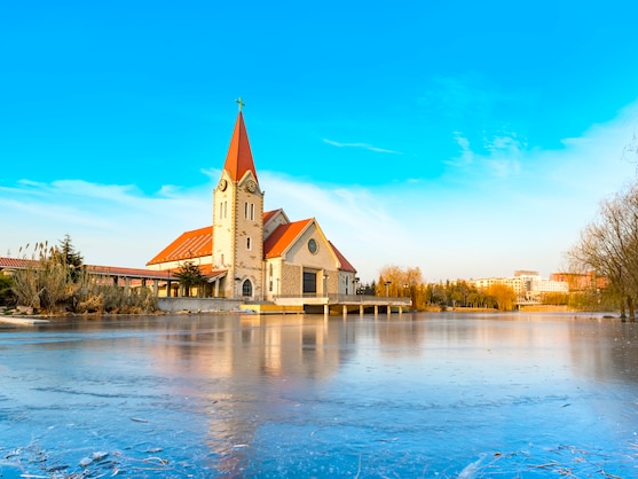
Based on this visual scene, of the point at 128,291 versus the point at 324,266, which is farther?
the point at 324,266

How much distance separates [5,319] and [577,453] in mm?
27140

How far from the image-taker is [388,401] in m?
6.29

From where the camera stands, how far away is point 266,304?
179 ft

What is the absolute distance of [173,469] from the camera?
3.84m

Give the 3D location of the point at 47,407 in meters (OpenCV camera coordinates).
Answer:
(-3.00, 1.86, 5.92)

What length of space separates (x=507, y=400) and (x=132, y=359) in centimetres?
739

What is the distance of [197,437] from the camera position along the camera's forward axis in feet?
15.4

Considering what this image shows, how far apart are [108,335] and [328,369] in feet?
36.0

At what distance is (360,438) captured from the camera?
465cm

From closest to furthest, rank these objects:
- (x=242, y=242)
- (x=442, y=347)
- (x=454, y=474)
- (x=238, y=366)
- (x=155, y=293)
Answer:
1. (x=454, y=474)
2. (x=238, y=366)
3. (x=442, y=347)
4. (x=155, y=293)
5. (x=242, y=242)

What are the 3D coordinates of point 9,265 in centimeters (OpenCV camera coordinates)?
(-2502, 209, 4340)

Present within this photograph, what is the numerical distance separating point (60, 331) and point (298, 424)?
54.6ft

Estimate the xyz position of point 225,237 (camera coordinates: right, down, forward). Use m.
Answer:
(-10.32, -0.18, 58.47)

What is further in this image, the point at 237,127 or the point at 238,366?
the point at 237,127

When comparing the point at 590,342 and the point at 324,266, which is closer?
the point at 590,342

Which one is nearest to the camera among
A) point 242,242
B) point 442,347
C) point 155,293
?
point 442,347

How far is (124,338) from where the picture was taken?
16.1 m

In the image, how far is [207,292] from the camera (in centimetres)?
5782

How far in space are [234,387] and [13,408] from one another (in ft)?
8.52

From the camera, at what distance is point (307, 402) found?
6.18m

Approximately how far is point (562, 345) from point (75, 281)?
109 ft

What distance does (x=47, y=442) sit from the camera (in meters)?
4.50
